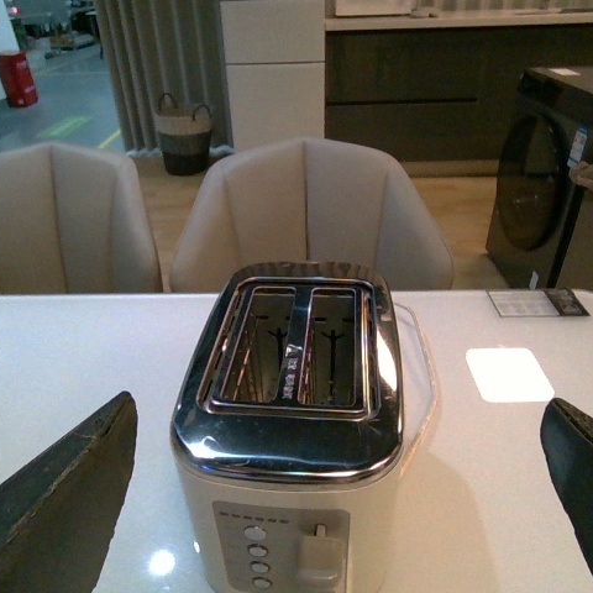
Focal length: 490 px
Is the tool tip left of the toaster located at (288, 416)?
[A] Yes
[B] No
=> [B]
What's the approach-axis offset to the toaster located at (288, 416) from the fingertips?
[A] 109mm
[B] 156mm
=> [B]
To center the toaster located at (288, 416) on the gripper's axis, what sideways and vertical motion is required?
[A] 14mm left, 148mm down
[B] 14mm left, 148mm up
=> [A]
